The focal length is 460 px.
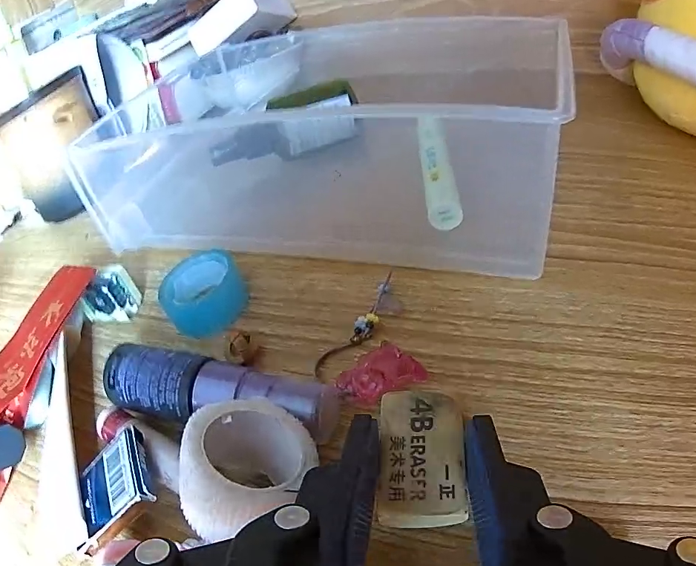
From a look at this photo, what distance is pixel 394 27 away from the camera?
25.8cm

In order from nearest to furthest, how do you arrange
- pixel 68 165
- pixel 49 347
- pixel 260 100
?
pixel 49 347
pixel 68 165
pixel 260 100

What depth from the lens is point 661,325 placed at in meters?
0.139

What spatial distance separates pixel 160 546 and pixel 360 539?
3.8cm

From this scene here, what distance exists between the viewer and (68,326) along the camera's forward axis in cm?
19.4

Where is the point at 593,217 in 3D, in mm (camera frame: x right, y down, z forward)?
(114, -33, 192)

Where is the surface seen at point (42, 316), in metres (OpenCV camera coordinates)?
(-0.155, 0.013, 0.193)

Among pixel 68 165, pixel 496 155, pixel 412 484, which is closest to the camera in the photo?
pixel 412 484

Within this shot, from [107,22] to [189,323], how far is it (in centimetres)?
32.2

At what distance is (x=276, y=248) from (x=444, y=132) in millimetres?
106

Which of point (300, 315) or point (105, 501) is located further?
point (300, 315)

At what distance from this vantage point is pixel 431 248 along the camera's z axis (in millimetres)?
180

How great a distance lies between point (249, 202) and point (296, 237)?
0.087 ft

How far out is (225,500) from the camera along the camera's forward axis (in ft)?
0.320

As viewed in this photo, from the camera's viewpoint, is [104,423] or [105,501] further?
[104,423]

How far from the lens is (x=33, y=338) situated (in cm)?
18.4

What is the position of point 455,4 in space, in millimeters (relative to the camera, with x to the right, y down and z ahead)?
(82, -242, 334)

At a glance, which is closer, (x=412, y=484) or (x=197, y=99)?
(x=412, y=484)

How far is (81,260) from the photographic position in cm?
28.2

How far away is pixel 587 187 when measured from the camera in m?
0.209

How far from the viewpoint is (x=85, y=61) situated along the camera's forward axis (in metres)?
0.311

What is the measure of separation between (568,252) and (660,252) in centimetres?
4.3

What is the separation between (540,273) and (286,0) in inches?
14.31
